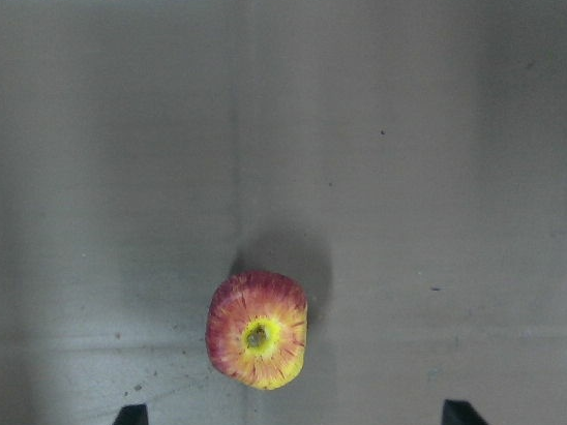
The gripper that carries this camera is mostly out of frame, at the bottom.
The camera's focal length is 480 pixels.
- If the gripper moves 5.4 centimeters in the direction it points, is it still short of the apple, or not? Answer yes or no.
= Yes.
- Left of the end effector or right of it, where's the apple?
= left
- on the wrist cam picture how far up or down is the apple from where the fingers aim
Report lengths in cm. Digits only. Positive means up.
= 0.9
